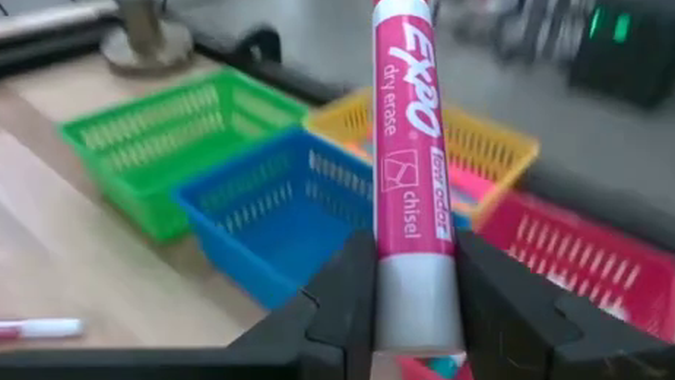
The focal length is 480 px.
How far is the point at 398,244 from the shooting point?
0.312 ft

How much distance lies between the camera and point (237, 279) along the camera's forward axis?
1.008ft

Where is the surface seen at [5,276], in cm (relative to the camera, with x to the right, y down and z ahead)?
(-20.8, 5.4, 31.3)

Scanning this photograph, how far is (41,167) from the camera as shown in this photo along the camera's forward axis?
1.318ft

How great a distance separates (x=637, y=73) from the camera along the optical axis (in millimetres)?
2325

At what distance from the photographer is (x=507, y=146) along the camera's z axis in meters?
0.371

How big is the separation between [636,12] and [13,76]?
2.646 m

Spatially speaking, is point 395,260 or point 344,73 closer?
point 395,260

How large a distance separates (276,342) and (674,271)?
0.284 metres

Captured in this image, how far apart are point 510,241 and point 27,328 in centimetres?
29.5

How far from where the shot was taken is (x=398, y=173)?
0.103 m

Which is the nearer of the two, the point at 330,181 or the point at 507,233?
the point at 507,233

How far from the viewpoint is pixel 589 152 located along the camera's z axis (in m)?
2.032

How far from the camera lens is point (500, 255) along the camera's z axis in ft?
0.291

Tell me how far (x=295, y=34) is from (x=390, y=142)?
297.5 cm

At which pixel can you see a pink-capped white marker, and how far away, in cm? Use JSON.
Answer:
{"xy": [411, 104], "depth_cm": 11.0}

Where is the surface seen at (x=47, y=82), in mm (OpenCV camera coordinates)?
(-307, -115, 516)

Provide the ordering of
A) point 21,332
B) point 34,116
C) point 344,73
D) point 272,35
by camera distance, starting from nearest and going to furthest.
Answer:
point 21,332
point 34,116
point 272,35
point 344,73
